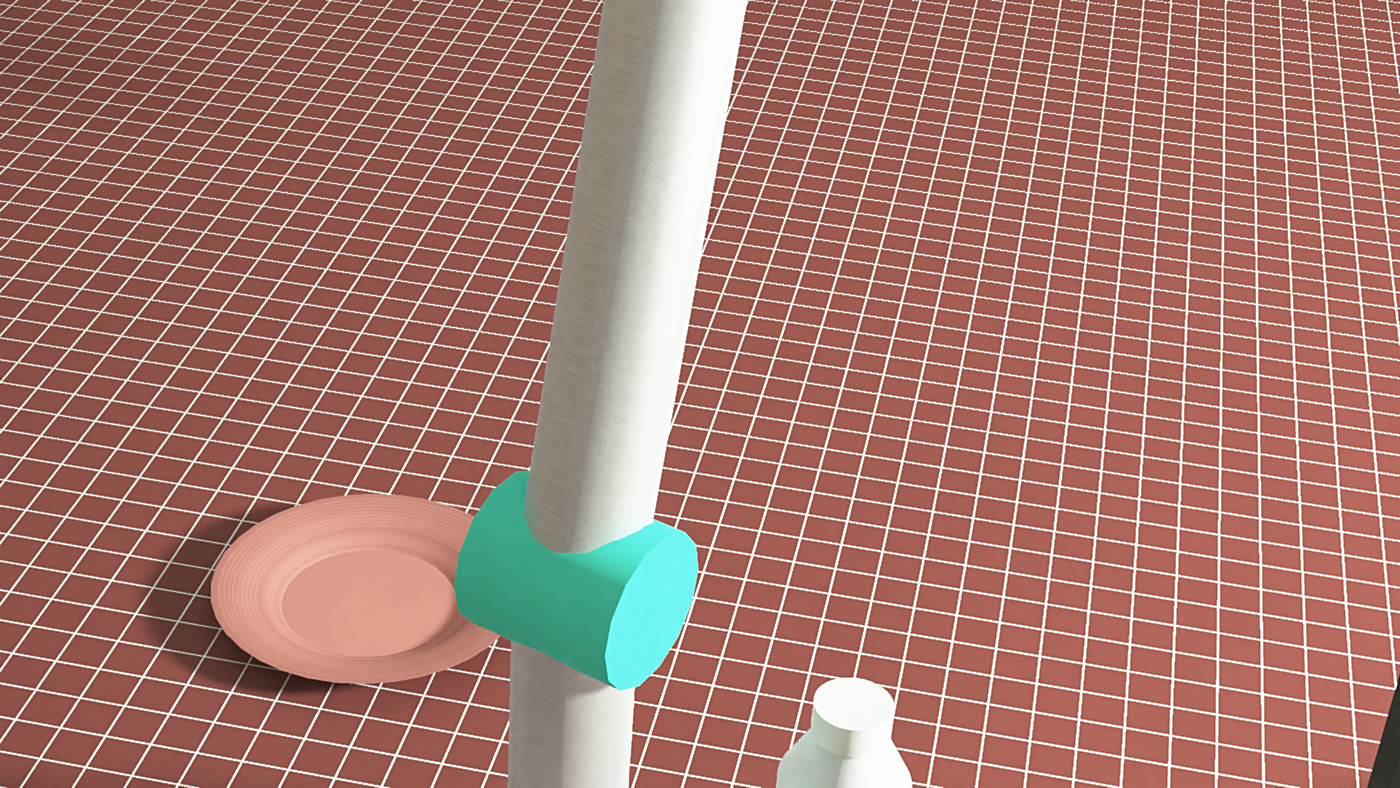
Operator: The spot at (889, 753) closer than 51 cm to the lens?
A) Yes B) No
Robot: B)
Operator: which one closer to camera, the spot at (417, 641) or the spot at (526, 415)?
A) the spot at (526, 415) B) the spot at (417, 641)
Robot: B)
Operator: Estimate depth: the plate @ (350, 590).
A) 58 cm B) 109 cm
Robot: B)
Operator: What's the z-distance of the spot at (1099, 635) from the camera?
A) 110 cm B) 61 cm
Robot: A)
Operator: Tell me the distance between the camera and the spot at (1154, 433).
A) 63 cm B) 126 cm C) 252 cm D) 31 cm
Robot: B)
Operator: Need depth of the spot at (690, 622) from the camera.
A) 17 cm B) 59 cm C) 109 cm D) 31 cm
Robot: C)
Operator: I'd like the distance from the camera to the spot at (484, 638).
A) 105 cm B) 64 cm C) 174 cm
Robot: A)
